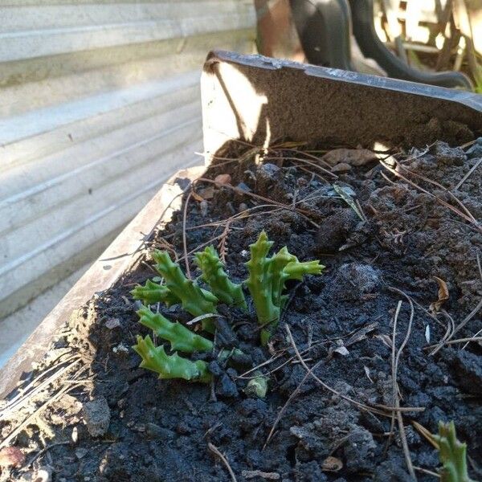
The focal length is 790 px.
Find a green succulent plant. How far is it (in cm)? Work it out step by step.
Pixel: (206, 304)
Endpoints: (136, 350), (316, 260)
Span in the image = sqrt((316 - 136)**2 + (350 - 260)**2) = 201 px
Physical span ~ 13.3 cm
Distance from the camera = focal length * physical span / span in the image = 790 * 13.3 / 201 = 52.3 cm
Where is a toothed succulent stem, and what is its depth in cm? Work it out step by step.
Pixel: (262, 281)
Endpoints: (261, 231), (266, 324)
Span in the image = sqrt((266 - 261)**2 + (324 - 231)**2) = 93 px
Physical span ~ 6.1 cm
Distance from the camera = focal length * physical span / span in the image = 790 * 6.1 / 93 = 51.8 cm
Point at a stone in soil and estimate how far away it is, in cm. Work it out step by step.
Pixel: (96, 416)
Endpoints: (97, 397), (97, 436)
Span in the image = 436 - 397 = 39 px
Physical span ~ 2.6 cm
Distance from the camera = focal length * physical span / span in the image = 790 * 2.6 / 39 = 52.7 cm
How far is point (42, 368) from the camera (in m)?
0.572
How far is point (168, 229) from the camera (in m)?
0.681
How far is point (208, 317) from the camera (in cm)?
53.7
